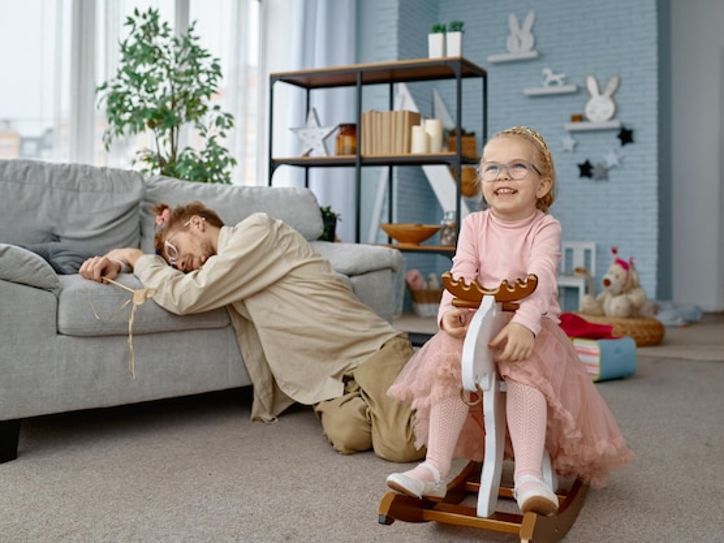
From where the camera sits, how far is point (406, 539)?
1.52 m

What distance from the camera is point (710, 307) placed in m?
6.45

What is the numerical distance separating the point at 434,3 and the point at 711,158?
8.31 feet

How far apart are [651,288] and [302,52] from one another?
2.98m

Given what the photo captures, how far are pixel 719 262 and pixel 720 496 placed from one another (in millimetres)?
5080

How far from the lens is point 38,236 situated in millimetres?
2691

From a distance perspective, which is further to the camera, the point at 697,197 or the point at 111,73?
the point at 697,197

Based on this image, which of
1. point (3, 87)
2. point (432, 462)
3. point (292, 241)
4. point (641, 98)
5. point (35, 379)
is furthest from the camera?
point (641, 98)

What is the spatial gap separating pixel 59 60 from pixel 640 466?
3.31 m

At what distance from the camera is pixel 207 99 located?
179 inches

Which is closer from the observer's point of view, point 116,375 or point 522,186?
point 522,186

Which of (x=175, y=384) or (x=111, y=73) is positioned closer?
(x=175, y=384)

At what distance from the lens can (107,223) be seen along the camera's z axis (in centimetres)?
284

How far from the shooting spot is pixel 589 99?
6111mm

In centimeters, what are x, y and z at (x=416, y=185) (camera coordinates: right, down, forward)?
(42, -66, 632)

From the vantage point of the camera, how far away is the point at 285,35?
5.49 m

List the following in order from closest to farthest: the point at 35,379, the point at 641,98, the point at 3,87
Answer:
the point at 35,379, the point at 3,87, the point at 641,98

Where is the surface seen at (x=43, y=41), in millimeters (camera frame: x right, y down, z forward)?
(-1514, -1096, 3935)

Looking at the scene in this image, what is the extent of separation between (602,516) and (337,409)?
2.54ft

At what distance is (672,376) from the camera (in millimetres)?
3378

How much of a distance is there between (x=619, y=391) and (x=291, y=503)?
1738 millimetres

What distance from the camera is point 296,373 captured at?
240 centimetres

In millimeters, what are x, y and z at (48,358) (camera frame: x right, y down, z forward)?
(-794, 221, 2097)
